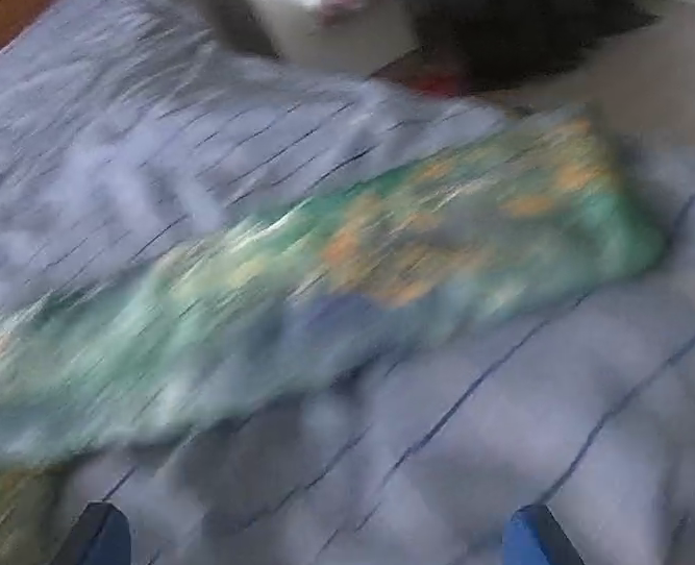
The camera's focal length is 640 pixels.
Report the depth value at the point at column 300, row 422. Round it.
I'd estimate 31 centimetres.
If I'm looking through this camera, how far away is the point at column 603, row 35? Round it.
182 centimetres, roughly.
I need the actual distance from the point at column 692, row 387 to the point at column 300, row 422, not the on-screen one. Round it.
roughly 18 centimetres
Is the point at column 356, row 381 less than 60 centimetres away from where the picture was taken? Answer yes or no.
yes
what depth is the point at column 692, row 387 at
Round it.
Somewhere near 22 centimetres.
Estimate the real-world distance between the point at column 374, row 341 and the point at column 356, row 381. Round it.
It's about 2 centimetres.
Need to know the nearer one: the point at column 118, row 37 or the point at column 683, row 17.
The point at column 118, row 37 is closer to the camera.
Where along the depth axis is the point at column 374, row 341, counting from the camera? Round it.
The camera is 32 centimetres from the point at column 374, row 341.
